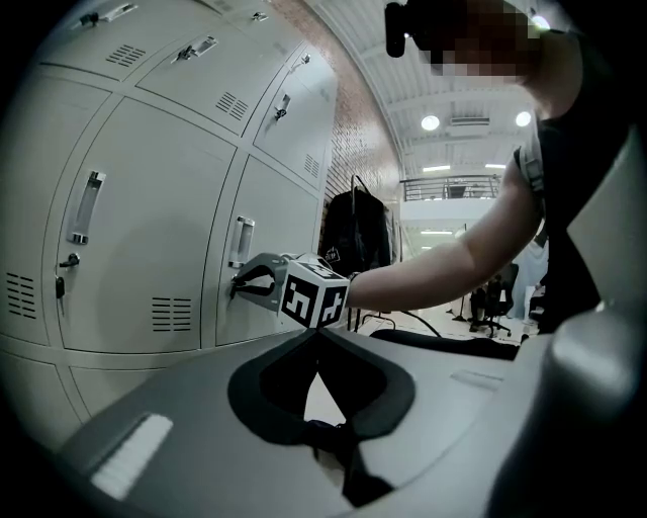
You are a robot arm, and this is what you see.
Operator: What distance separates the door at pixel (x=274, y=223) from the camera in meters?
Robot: 0.369
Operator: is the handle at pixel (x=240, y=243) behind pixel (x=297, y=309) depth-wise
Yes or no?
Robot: Yes
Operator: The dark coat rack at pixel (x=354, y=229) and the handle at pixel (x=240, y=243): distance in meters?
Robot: 0.811
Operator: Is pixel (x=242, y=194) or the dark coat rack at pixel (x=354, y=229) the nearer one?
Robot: pixel (x=242, y=194)
